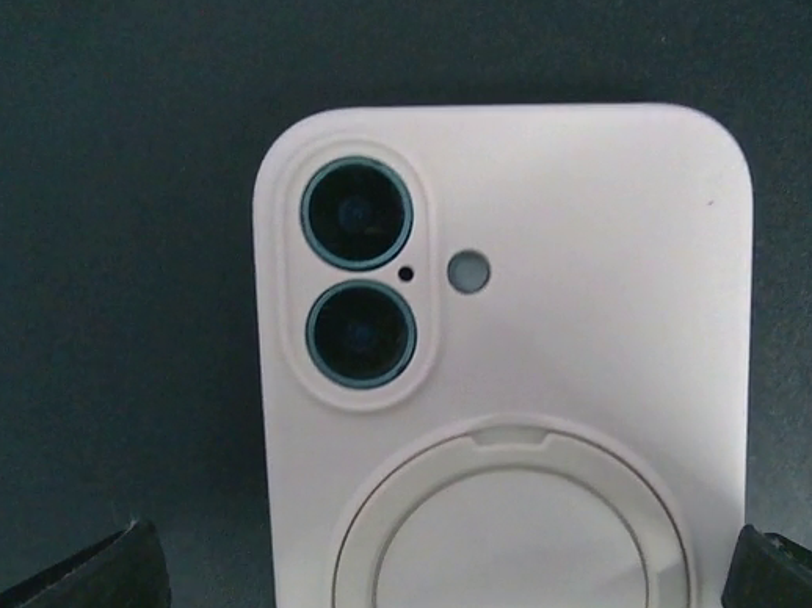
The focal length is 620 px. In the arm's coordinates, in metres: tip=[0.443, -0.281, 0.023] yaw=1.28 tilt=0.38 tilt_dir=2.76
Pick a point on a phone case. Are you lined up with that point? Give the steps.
Phone case: pixel (507, 524)
Where the gripper would land: (447, 563)
Offset right in the picture ≈ 0.009 m
Offset up in the picture ≈ 0.007 m
Picture right, in the arm's axes = (cos(yaw), sin(yaw)) = (cos(1.28), sin(1.28)) = (0.287, 0.958)
Picture up, in the arm's axes = (-sin(yaw), cos(yaw)) = (-0.958, 0.287)
Move = offset right * picture right + offset up * picture up = 0.009 * (0.287, 0.958) + 0.007 * (-0.958, 0.287) = (-0.004, 0.011) m
New position = tip + move = (0.443, -0.281) + (-0.004, 0.011) = (0.439, -0.270) m
Length of the move = sqrt((-0.004)^2 + 0.011^2) = 0.012 m
Lined up (within 0.02 m)? 0.012 < 0.02, so yes
